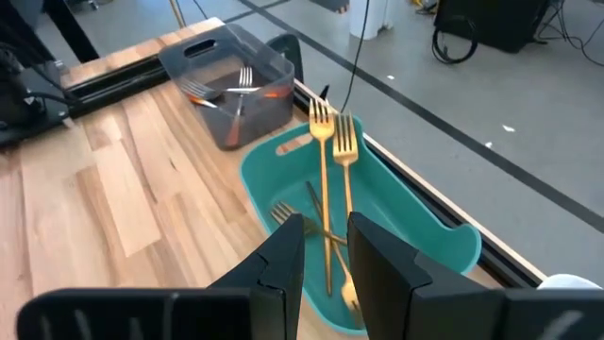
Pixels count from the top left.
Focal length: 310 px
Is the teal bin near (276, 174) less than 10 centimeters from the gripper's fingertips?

No.

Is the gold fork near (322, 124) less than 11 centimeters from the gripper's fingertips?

No.

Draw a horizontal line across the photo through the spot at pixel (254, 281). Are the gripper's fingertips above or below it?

Above.

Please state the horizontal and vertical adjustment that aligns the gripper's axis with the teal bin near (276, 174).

Left 3.7 centimeters, down 6.7 centimeters.

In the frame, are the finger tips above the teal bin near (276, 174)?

No.

